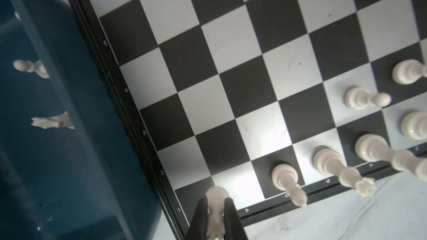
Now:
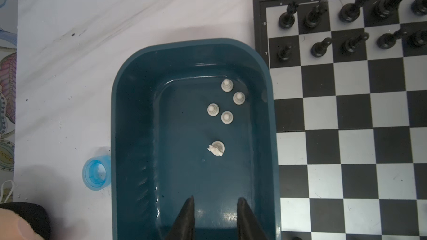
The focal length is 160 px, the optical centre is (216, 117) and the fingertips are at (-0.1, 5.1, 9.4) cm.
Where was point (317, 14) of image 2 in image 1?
out of view
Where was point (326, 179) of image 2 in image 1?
[207, 102]
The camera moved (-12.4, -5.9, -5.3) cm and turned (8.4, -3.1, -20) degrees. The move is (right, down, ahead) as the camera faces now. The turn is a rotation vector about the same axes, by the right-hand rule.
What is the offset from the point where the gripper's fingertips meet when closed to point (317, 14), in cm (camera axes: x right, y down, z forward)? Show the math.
Match in image 1: out of view, so can't triangulate
Depth by eye ≈ 17.4 cm
Right of the camera ≈ 11.1 cm
Down from the camera ≈ -10.5 cm
From the fingertips = (right, down, depth) − fingertips = (11.1, -10.5, 17.4) − (-0.1, 5.1, 9.4) = (11.2, -15.6, 8.0) cm
Between the fingers? no
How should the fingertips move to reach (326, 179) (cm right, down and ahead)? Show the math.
Match in image 1: (207, 102)
Lens distortion: small
Without the rotation = (207, 102) rotated by (-8.4, 3.1, 20) degrees = (217, 124)
Parallax in x = 217 − 326 = -109 px
Pixels from centre = 217 − 216 = 1 px
Depth = (focal length × move right − pixels from centre × move ahead) / parallax = (160 × (-12.4) − 1 × (-5.3)) / (-109) = (-1984 − (-5.3)) / (-109) = -1978.7 / (-109) = 18.2 cm
Right of the camera ≈ 12.6 cm
Down from the camera ≈ 6.6 cm
From the fingertips = (right, down, depth) − fingertips = (12.6, 6.6, 18.2) − (-0.1, 5.1, 9.4) = (12.7, 1.5, 8.8) cm
Between the fingers? no
